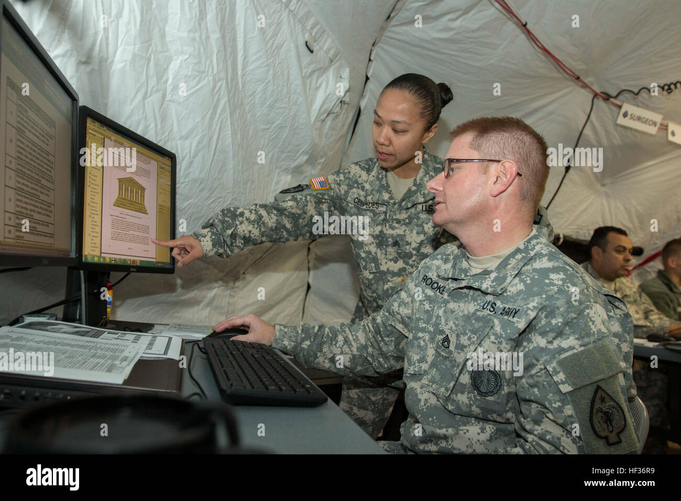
Q1. How far do you reckon pixel x=53, y=39 is from the camouflage sleeve at x=573, y=388? Tell me briefly.
A1. About 1.139 m.

Q2. Checking: how far is the computer monitor at x=118, y=210 from my camera right now? Tell me briefly.
A2. 1.204 m from the camera.

Q3. Depth estimate for the black eyeglasses at x=457, y=160, please. Tell me briefly.
A3. It's about 1.194 m away.

Q4. What's the distance from my viewpoint to the monitor stand at x=90, y=299? Tell me briefly.
A4. Around 1.195 m.

